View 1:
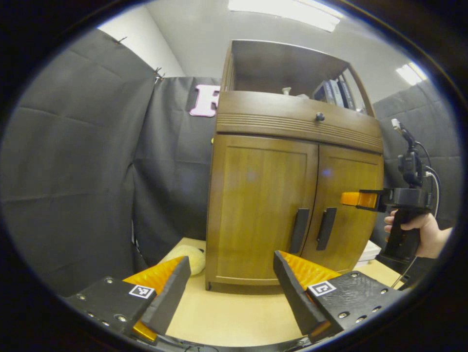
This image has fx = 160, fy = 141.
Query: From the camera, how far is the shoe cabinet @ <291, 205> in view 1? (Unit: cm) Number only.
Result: 36.4
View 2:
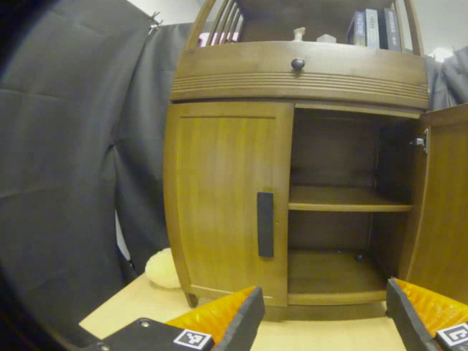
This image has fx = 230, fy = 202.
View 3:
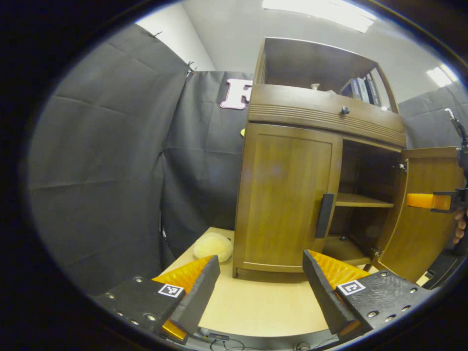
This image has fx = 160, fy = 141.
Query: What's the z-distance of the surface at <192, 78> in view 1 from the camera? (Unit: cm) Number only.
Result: 108.0
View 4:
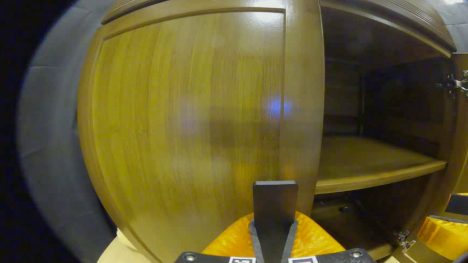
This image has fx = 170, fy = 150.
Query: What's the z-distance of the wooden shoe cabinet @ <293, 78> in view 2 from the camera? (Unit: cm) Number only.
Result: 42.5
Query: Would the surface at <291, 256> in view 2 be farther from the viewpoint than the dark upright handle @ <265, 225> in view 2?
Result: Yes.
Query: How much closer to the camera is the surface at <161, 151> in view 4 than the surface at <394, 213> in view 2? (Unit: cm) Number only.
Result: 34.7
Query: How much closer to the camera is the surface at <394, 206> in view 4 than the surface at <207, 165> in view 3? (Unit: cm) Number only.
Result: 83.0
